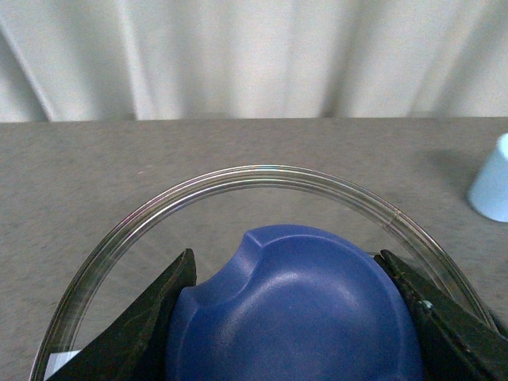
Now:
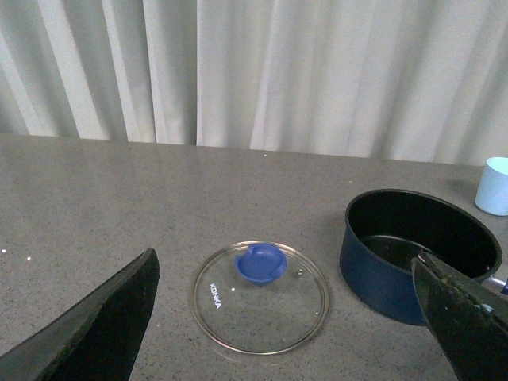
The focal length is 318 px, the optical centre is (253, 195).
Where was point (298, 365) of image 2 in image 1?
out of view
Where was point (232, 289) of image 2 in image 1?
out of view
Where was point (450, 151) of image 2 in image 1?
[432, 98]
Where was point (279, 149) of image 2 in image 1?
[181, 116]
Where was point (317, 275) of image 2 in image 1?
out of view
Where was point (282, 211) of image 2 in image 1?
hidden
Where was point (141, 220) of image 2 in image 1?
out of view
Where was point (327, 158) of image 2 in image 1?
[256, 126]
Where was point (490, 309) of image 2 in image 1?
on the gripper
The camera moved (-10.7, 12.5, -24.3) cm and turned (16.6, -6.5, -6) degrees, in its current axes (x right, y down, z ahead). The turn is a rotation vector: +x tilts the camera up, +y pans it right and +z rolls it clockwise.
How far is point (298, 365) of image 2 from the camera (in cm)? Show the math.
Match in image 1: out of view, so can't triangulate
Estimated depth ~ 31.5 cm
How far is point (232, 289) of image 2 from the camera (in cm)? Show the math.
Match in image 1: out of view, so can't triangulate
Estimated depth ~ 39.7 cm
